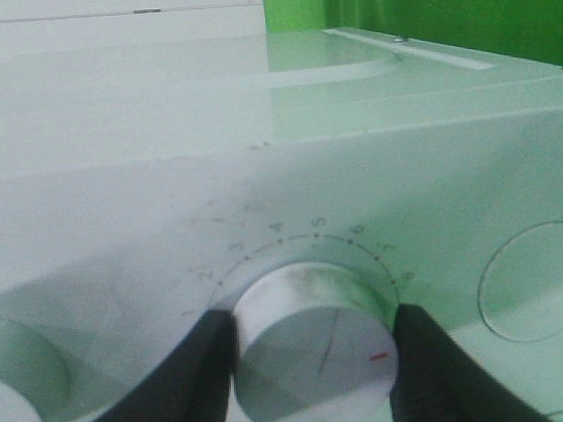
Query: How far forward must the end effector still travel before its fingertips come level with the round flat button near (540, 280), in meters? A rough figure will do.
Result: 0.02 meters.
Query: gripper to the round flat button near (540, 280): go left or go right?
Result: Right.
